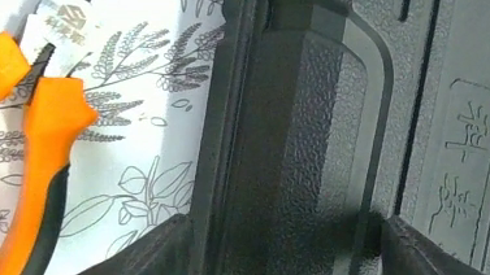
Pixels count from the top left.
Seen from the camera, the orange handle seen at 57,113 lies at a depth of 13.8 cm.
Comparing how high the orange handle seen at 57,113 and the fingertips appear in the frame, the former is higher.
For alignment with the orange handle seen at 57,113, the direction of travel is left.
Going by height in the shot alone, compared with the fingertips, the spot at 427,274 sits lower.
